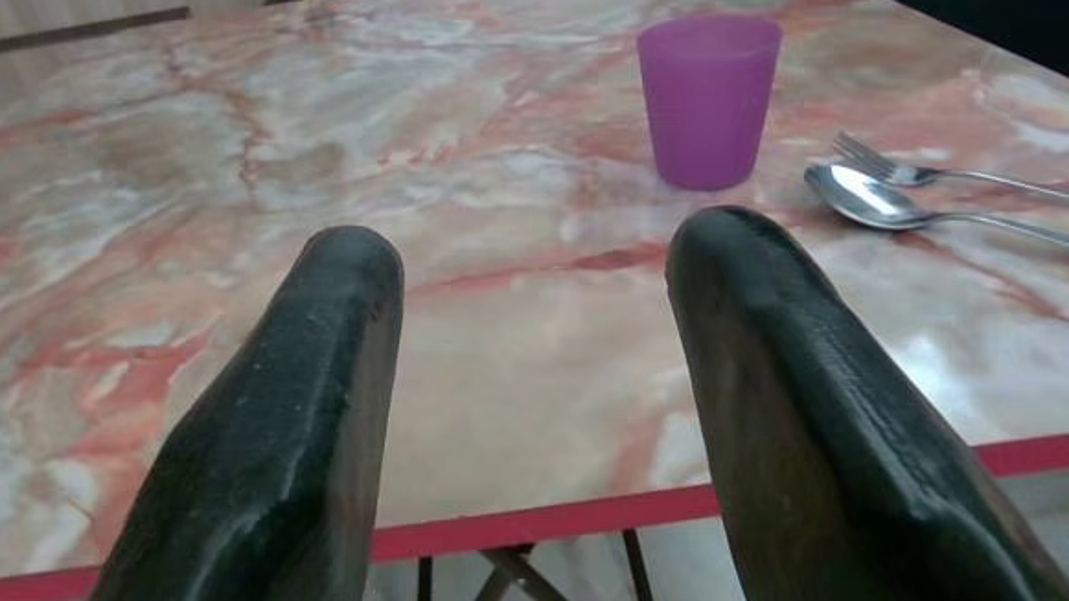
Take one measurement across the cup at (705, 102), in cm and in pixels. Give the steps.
True size ~ 6.3 cm
Opposite edges: (646, 102), (768, 102)
Apparent size = 768 - 646 = 122 px
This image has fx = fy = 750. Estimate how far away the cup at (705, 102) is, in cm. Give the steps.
Distance = focal length * true size / apparent size = 750 * 6.3 / 122 = 38.7 cm
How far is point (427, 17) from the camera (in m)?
0.838
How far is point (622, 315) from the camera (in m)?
0.333
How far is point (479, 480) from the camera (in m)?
0.265
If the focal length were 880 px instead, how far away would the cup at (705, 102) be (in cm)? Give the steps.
Distance = focal length * true size / apparent size = 880 * 6.3 / 122 = 45.4 cm
